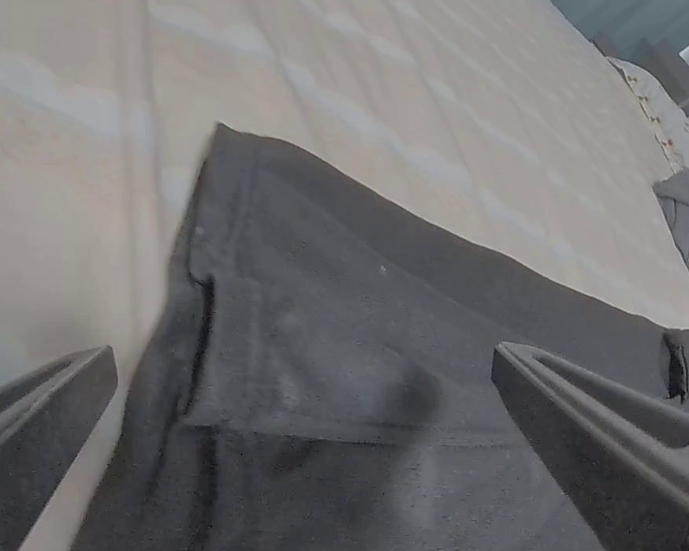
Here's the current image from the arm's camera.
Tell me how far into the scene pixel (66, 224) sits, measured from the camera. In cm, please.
9.1 centimetres.

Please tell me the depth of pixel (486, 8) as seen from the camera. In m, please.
0.435 metres.

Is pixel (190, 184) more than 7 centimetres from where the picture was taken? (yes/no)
Yes.

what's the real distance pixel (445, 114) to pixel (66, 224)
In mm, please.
219 millimetres.

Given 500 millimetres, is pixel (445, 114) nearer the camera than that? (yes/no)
Yes.

